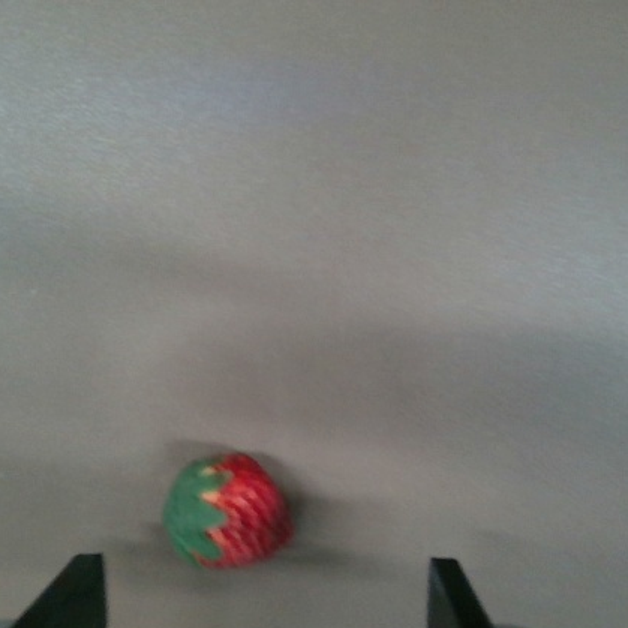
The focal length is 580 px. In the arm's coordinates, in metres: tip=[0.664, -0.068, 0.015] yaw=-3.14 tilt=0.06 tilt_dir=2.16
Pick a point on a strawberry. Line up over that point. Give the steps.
Strawberry: pixel (225, 510)
Spot straight below the gripper: (273, 563)
Gap right in the image ≈ -0.012 m
Gap up in the image ≈ 0.021 m
Image right, in the arm's axes = (cos(yaw), sin(yaw)) = (cos(-3.14), sin(-3.14)) = (-1.000, -0.002)
Image up, in the arm's axes = (-sin(yaw), cos(yaw)) = (0.002, -1.000)
Move = gap right × image right + gap up × image up = -0.012 × (-1.000, -0.002) + 0.021 × (0.002, -1.000) = (0.012, -0.021) m
New position = tip + move = (0.664, -0.068) + (0.012, -0.021) = (0.676, -0.089) m
Length of the move = √(0.012² + (-0.021)²) = 0.024 m
Lined up before moving (within 0.02 m)? 0.024 ≥ 0.02, so no
